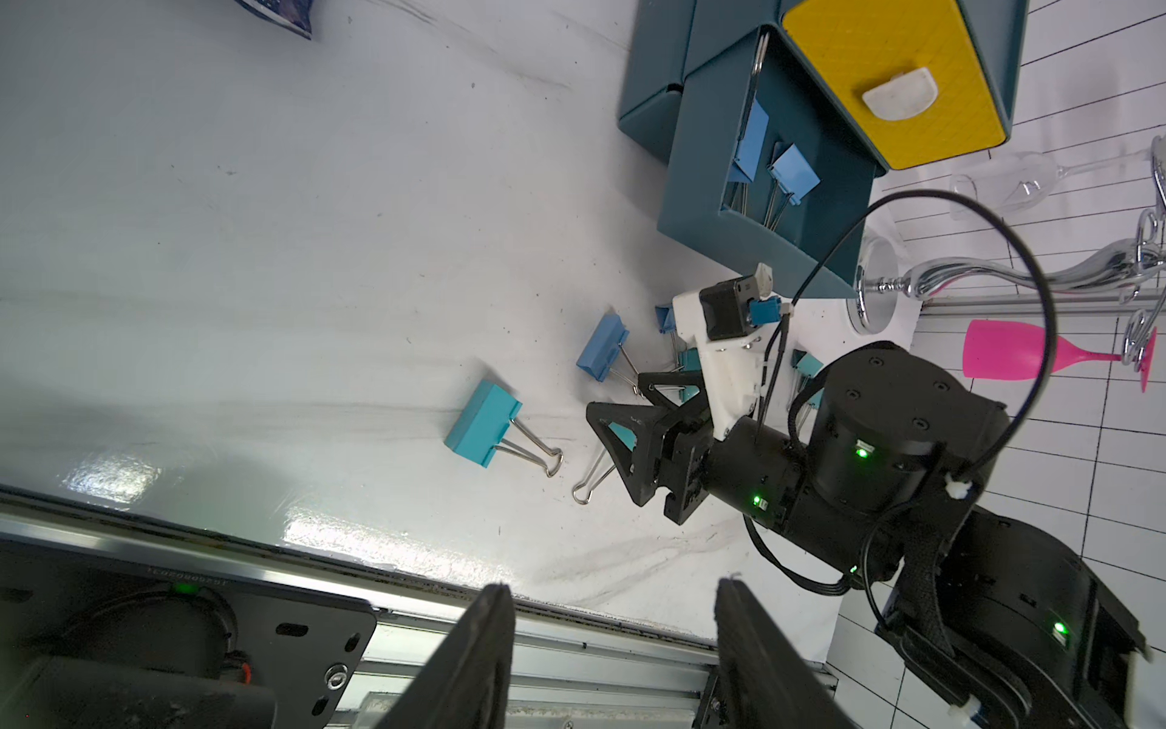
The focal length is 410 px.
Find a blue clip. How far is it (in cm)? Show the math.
Pixel: (609, 335)
Opposite edges: (589, 373), (620, 318)
Span in the image = √((620 - 589)² + (373 - 318)²) = 63 px
True span ≈ 5.3 cm
Depth = focal length × true span / span in the image = 410 × 5.3 / 63 = 34.5 cm
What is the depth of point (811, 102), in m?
0.37
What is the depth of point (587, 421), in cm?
33.7
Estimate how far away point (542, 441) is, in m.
0.34
